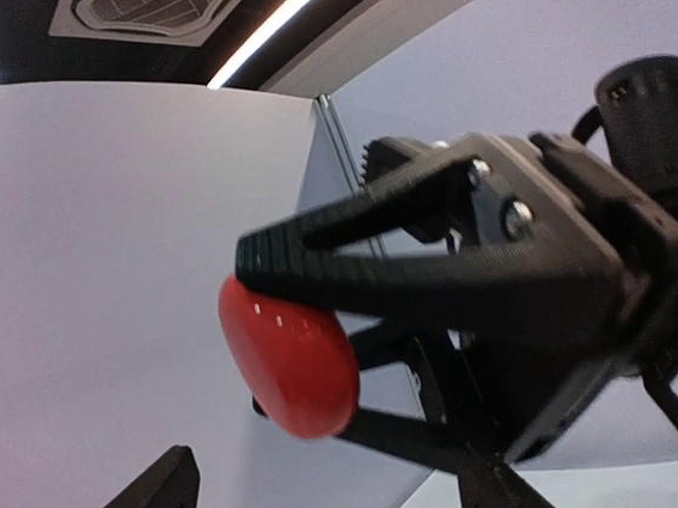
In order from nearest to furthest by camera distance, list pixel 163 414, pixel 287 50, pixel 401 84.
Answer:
1. pixel 163 414
2. pixel 401 84
3. pixel 287 50

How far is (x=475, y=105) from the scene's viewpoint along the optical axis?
71.7 centimetres

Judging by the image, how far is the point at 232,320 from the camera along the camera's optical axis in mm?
83

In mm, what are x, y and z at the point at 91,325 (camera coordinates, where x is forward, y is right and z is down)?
(464, -326, 94)

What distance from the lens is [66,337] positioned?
0.436 meters

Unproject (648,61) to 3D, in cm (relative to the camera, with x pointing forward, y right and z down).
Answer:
(12.1, 12.7, -7.9)

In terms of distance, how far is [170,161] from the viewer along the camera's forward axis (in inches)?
24.11

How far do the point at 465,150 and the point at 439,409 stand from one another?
0.078m

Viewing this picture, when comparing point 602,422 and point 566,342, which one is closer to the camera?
point 566,342

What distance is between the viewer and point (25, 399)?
0.375m

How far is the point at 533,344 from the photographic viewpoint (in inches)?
2.71

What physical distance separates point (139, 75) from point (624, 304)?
2837 millimetres

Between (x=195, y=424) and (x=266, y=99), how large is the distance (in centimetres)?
63.9

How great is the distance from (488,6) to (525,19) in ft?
0.262

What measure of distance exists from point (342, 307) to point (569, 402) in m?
0.061

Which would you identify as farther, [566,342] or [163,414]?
[163,414]

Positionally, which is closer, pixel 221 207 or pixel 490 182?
pixel 490 182

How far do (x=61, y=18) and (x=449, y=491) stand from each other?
7.620 feet

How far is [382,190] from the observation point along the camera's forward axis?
94mm

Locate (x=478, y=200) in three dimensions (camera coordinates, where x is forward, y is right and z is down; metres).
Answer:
(0.096, 0.034, -0.013)

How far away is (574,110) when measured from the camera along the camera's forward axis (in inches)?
23.45

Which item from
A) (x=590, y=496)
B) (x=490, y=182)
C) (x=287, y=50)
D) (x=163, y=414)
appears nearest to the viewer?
(x=490, y=182)

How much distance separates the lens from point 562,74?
593mm
